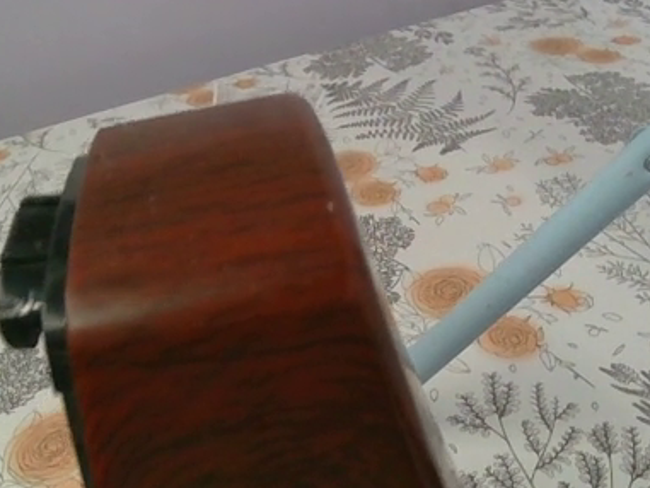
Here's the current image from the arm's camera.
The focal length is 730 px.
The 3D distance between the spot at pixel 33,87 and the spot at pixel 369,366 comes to 634 millimeters.
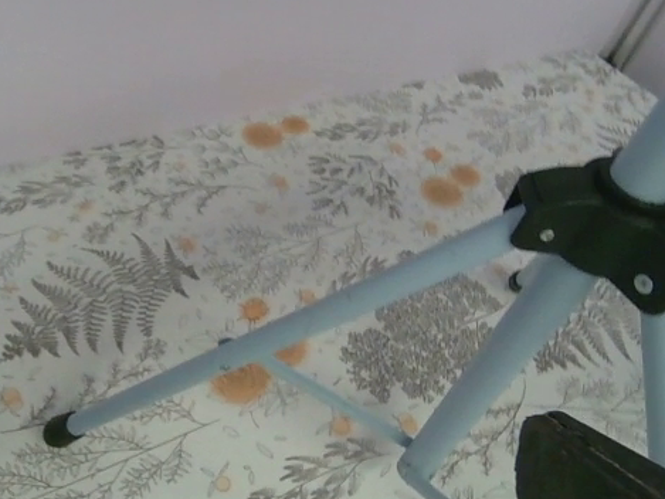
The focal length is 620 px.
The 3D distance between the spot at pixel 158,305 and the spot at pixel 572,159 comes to 464 millimeters.
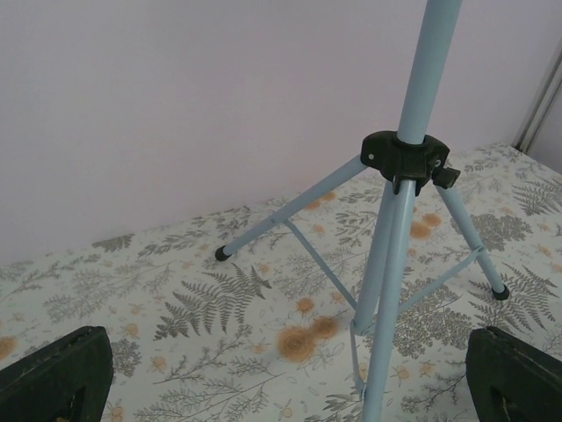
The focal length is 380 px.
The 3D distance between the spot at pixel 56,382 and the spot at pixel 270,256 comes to 471 millimeters.
